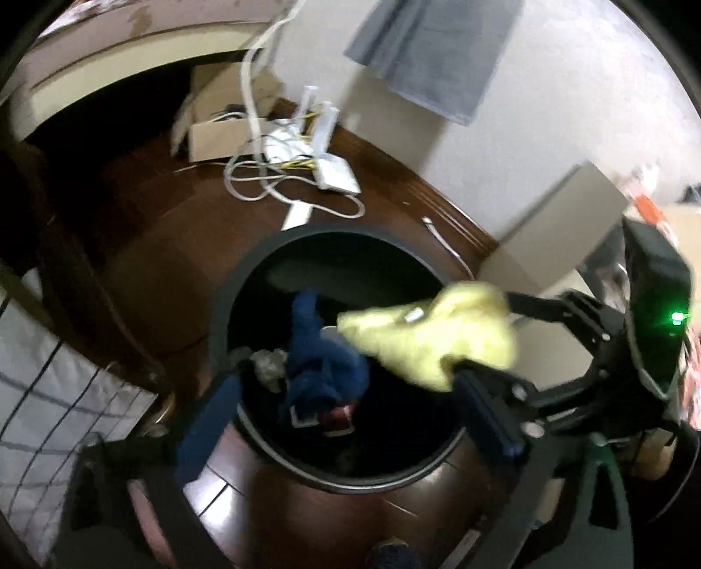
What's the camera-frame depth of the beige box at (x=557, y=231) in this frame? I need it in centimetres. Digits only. 38.7
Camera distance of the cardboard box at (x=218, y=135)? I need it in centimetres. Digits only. 51.0
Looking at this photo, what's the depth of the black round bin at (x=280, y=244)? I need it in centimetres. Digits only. 22.4
